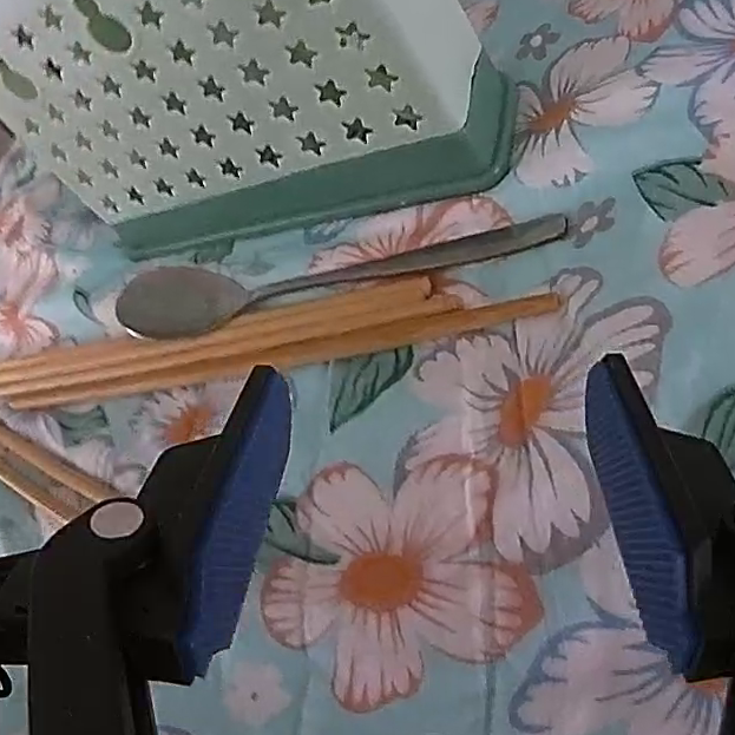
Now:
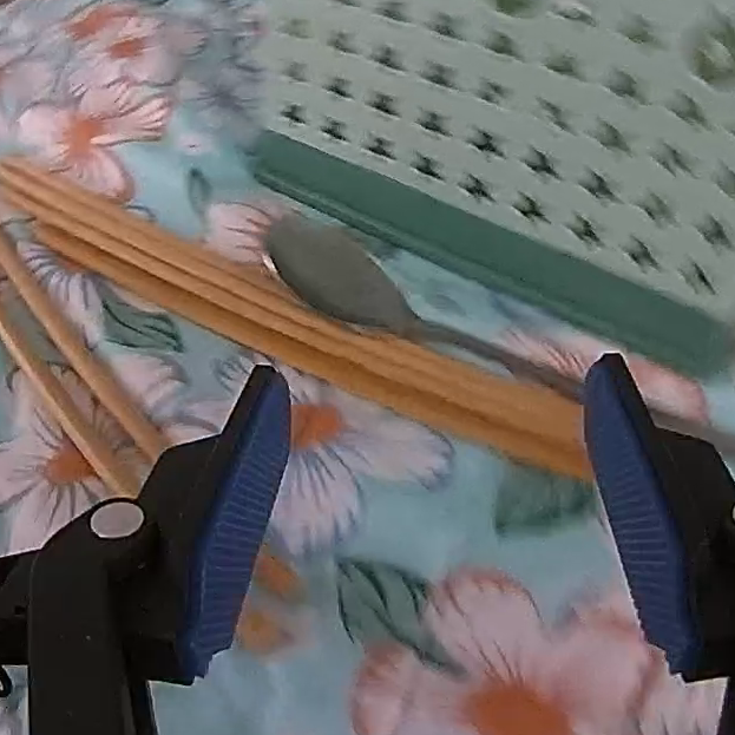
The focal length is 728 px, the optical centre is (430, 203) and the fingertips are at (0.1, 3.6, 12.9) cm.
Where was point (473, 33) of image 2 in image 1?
[125, 75]
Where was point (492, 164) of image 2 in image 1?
[221, 146]
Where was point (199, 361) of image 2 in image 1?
[120, 423]
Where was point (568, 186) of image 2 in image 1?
[271, 124]
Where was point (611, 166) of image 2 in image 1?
[277, 90]
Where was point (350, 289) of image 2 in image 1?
[193, 303]
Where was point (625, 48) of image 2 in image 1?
[195, 11]
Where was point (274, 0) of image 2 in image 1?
[37, 142]
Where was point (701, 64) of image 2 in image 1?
out of view
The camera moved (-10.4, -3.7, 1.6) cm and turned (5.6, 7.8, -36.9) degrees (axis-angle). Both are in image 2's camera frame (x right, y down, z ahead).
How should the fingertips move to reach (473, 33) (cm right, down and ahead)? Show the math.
Same point in image 1: (125, 75)
Lens distortion: significant, but it mostly cancels in the depth
Without the rotation = (125, 75) rotated by (-5.6, -7.8, 36.9) degrees = (142, -56)
Shift in x = 142 - 473 = -331 px
Pixels from centre = 142 - 430 = -288 px
Depth = (focal length * move right - pixels from centre * move ahead) / shift = (728 * (-10.4) - (-288) * 1.6) / (-331) = (-7571.2 - (-460.8)) / (-331) = -7110.4 / (-331) = 21.5 cm
Right of the camera = (x - centre x) * depth / focal length = (473 - 430) * 21.5 / 728 = 1.3 cm
Down from the camera = (y - centre y) * depth / focal length = (33 - 203) * 21.5 / 728 = -5.0 cm
From the fingertips = (right, down, depth) - fingertips = (1.3, -5.0, 21.5) - (0.1, 3.6, 12.9) = (1.2, -8.6, 8.6) cm
Between the fingers? no
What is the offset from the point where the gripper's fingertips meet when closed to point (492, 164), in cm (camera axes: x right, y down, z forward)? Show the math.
Same point in image 1: (221, 146)
Lens distortion: small
Without the rotation = (221, 146) rotated by (-5.6, -7.8, 36.9) degrees = (177, 62)
Shift in x = 177 - 492 = -315 px
Pixels from centre = 177 - 430 = -253 px
Depth = (focal length * move right - pixels from centre * move ahead) / shift = (728 * (-10.4) - (-253) * 1.6) / (-315) = (-7571.2 - (-404.8)) / (-315) = -7166.4 / (-315) = 22.8 cm
Right of the camera = (x - centre x) * depth / focal length = (492 - 430) * 22.8 / 728 = 1.9 cm
Down from the camera = (y - centre y) * depth / focal length = (164 - 203) * 22.8 / 728 = -1.2 cm
From the fingertips = (right, down, depth) - fingertips = (1.9, -1.2, 22.8) - (0.1, 3.6, 12.9) = (1.8, -4.8, 9.9) cm
Between the fingers? no
